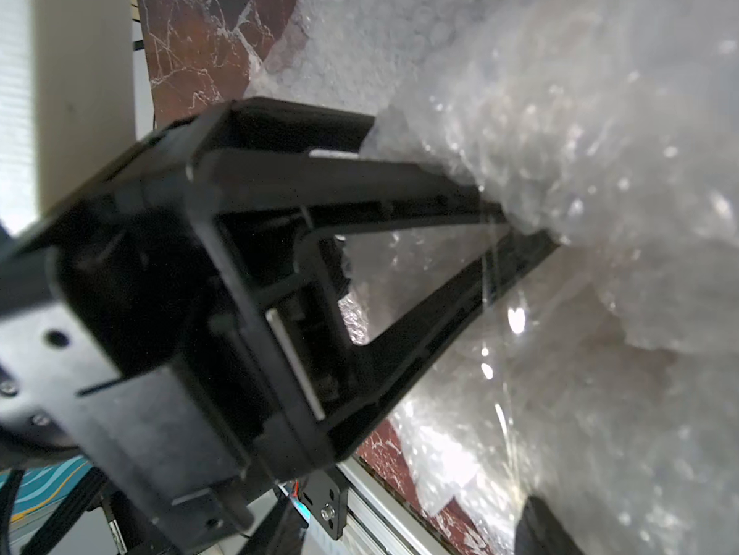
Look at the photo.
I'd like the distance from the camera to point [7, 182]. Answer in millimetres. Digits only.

90

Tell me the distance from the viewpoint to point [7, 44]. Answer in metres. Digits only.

0.086

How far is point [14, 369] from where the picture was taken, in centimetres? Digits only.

8.1

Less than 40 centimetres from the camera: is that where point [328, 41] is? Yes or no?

yes

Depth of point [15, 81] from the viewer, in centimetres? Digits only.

8.7

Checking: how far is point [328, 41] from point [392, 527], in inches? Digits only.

12.5

